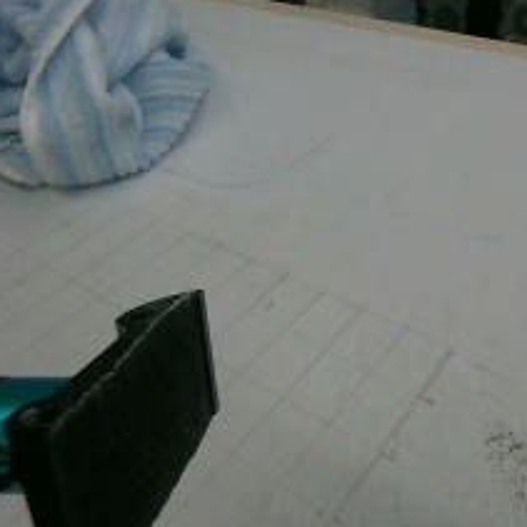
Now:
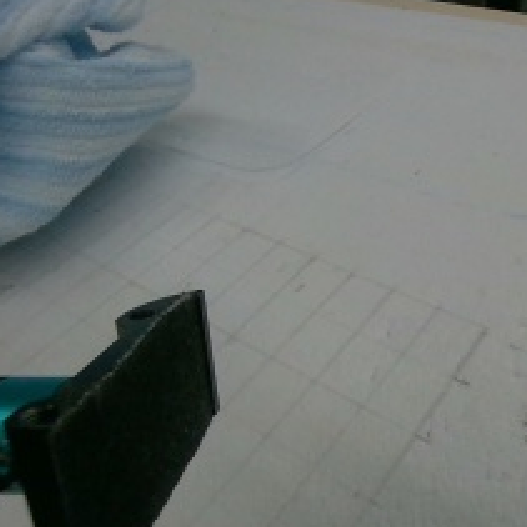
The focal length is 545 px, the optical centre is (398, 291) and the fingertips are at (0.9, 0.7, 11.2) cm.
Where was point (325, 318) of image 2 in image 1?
[295, 336]
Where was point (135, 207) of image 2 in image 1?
[107, 221]
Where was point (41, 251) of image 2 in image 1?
[6, 263]
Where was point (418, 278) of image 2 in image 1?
[387, 297]
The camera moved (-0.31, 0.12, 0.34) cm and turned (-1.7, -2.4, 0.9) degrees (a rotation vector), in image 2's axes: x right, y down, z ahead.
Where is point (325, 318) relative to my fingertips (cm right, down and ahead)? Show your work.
Match in image 1: (295, 336)
Lens distortion: small
Corrected for the turn = (295, 336) rotated by (1.7, 2.4, -0.9) degrees = (319, 321)
Disparity in x = 319 - 325 = -6 px, too small to triangulate
Depth ≈ 19.9 cm
Right of the camera = (x - centre x) × depth / focal length = (325 - 398) × 19.9 / 545 = -2.7 cm
Down from the camera = (y - centre y) × depth / focal length = (318 - 291) × 19.9 / 545 = 1.0 cm
From the fingertips = (right, down, depth) - fingertips = (-2.7, 1.0, 19.9) - (0.9, 0.7, 11.2) = (-3.6, 0.3, 8.7) cm
Between the fingers? no
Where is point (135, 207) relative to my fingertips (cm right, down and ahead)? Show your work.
Match in image 1: (107, 221)
Lens distortion: small
Corrected for the turn = (107, 221) rotated by (1.7, 2.4, -0.9) degrees = (133, 210)
Disparity in y = 210 - 207 = 3 px, too small to triangulate
Depth ≈ 25.8 cm
Right of the camera = (x - centre x) × depth / focal length = (135 - 398) × 25.8 / 545 = -12.5 cm
Down from the camera = (y - centre y) × depth / focal length = (207 - 291) × 25.8 / 545 = -4.0 cm
From the fingertips = (right, down, depth) - fingertips = (-12.5, -4.0, 25.8) - (0.9, 0.7, 11.2) = (-13.4, -4.7, 14.6) cm
Between the fingers? no
